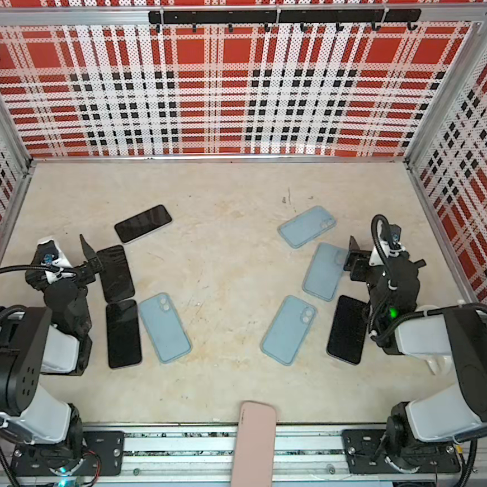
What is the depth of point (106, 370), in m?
0.850
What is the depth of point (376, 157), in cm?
126.0
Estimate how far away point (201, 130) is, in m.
1.233
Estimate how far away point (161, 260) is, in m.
1.013
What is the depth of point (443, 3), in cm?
91.2
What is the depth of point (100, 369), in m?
0.851
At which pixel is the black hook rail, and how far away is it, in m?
(185, 16), 0.895 m
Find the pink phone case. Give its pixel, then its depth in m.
(253, 468), 0.718 m
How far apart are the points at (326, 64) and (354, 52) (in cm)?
7.0
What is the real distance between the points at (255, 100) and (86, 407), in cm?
84.7
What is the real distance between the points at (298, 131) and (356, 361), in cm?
66.1
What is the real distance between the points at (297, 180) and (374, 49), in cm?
39.7
